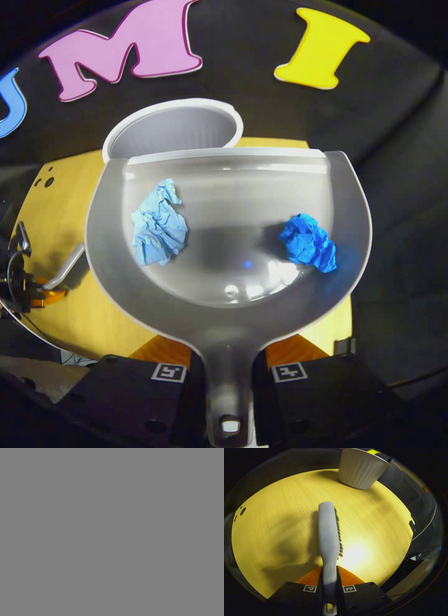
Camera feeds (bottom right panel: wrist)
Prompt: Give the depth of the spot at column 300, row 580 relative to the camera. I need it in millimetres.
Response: 75

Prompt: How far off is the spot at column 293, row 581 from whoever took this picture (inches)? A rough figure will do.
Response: 5

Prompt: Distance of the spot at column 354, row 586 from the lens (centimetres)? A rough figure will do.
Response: 7

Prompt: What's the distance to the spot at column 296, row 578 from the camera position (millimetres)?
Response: 127

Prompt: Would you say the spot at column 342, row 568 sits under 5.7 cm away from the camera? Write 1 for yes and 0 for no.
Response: 0

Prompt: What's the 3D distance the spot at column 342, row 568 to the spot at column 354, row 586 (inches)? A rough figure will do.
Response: 2

